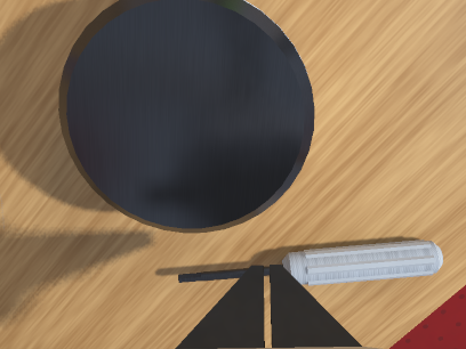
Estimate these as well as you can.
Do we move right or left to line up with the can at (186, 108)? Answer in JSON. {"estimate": "left"}
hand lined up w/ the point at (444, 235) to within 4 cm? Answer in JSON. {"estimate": false}
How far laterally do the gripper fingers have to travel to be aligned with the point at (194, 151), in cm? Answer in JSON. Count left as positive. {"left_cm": 2.4}
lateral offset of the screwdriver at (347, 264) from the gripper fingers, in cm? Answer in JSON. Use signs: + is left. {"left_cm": -3.5}
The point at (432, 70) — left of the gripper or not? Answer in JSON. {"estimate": false}
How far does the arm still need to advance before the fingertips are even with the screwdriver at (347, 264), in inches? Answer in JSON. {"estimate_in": 1.1}
